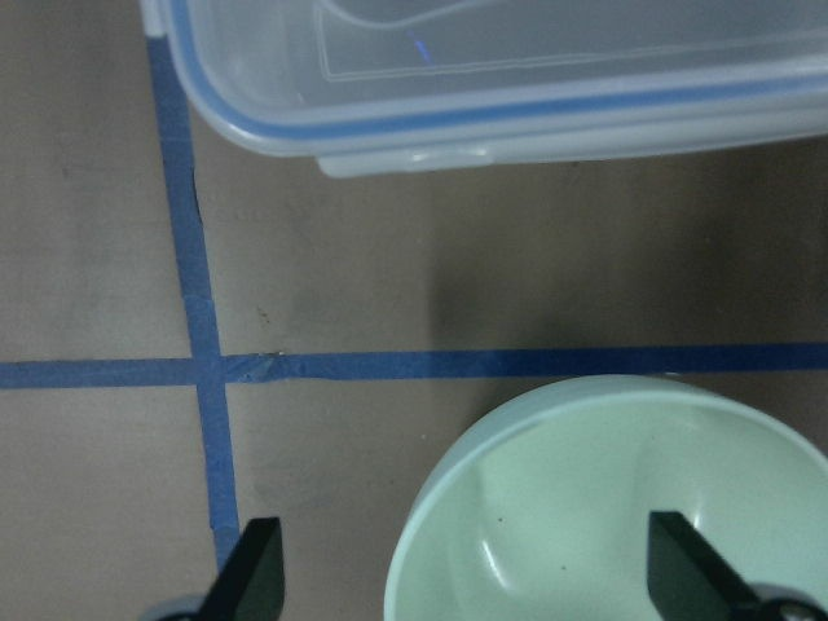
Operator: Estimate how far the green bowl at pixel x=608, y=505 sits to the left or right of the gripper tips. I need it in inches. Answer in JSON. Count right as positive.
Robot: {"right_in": 2.2}
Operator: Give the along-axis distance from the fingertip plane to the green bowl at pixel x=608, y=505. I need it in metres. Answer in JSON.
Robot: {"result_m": 0.055}
